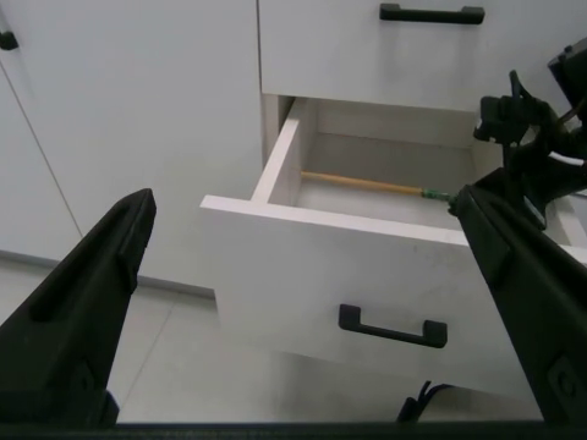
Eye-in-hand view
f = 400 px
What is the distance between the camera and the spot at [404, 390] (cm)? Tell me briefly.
Looks like 74.3 cm.
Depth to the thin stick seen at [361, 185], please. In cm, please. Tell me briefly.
Around 64.9 cm.
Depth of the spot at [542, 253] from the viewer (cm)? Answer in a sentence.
The camera is 10.1 cm from the spot at [542, 253].
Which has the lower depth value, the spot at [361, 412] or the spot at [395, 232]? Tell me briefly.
The spot at [395, 232].
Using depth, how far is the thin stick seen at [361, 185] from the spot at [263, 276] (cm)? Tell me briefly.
Straight line: 31.2 cm.
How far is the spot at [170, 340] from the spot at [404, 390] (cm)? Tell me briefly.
Roughly 46.4 cm.
